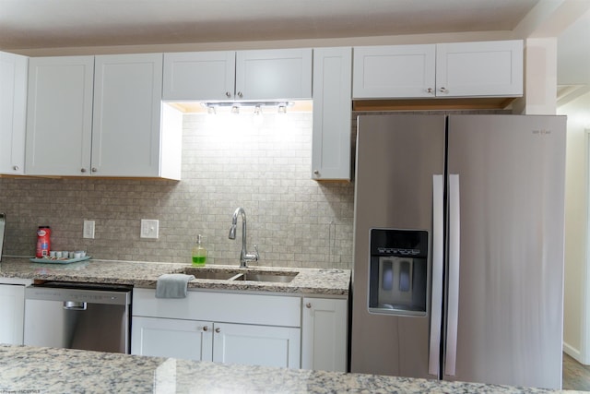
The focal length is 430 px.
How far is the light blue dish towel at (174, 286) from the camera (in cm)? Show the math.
Endpoints: (158, 277), (194, 278)
Actual size ≈ 18.7 cm
Apparent size = √((194 - 158)² + (278 - 277)²) = 36 px
Depth = focal length × actual size / apparent size = 430 × 18.7 / 36 = 223.4 cm
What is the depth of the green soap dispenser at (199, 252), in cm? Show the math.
Endpoints: (200, 234), (197, 266)
Actual size ≈ 21.0 cm
Apparent size = √((200 - 197)² + (266 - 234)²) = 32 px
Depth = focal length × actual size / apparent size = 430 × 21.0 / 32 = 282.2 cm
